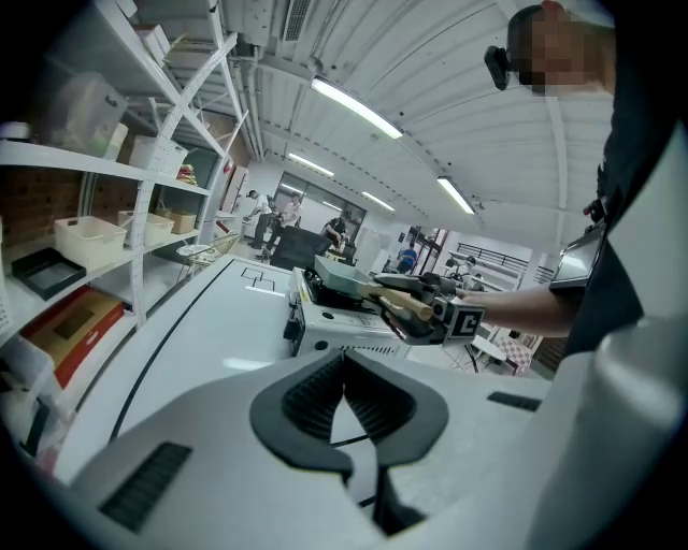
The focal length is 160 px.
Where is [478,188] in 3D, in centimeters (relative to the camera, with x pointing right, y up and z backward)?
(247.9, 154.2, -223.9)

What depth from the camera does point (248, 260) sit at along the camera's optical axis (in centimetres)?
62.1

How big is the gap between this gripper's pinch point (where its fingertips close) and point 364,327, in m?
0.19

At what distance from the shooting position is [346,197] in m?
4.63

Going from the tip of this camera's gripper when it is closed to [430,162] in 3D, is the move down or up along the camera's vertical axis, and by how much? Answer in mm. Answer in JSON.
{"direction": "up", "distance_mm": 1842}

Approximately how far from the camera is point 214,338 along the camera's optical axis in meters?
0.21

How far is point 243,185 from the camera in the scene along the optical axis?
320.5 centimetres

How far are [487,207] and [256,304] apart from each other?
13.273ft

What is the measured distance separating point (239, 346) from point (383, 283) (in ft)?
0.86

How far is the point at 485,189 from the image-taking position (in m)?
2.15

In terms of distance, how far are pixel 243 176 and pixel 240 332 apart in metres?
4.14

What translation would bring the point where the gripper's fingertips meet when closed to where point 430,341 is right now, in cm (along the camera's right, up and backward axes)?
(12.7, -5.1, -11.1)

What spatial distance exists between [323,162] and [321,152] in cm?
41.2

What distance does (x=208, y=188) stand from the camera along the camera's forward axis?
49.94 inches

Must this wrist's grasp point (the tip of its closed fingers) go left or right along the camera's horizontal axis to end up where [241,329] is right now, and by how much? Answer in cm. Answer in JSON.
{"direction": "left", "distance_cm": 19.8}

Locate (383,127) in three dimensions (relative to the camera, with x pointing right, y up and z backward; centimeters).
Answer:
(49.0, 175.9, -153.3)

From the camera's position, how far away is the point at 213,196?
4.729 ft

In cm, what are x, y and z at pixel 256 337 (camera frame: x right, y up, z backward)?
(-15.7, -11.8, -26.4)

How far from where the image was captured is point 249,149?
126.92 inches

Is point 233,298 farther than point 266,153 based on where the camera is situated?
No

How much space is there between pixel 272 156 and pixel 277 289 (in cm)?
533.5

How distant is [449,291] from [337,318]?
0.20m

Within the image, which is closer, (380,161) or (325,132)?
(325,132)

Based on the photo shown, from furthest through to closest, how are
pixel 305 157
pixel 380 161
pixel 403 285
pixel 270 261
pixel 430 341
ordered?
pixel 305 157 > pixel 380 161 > pixel 270 261 > pixel 403 285 > pixel 430 341

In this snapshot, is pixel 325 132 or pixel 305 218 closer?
pixel 325 132

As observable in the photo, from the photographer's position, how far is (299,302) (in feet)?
0.97

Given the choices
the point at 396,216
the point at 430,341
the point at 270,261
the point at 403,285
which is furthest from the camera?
the point at 396,216
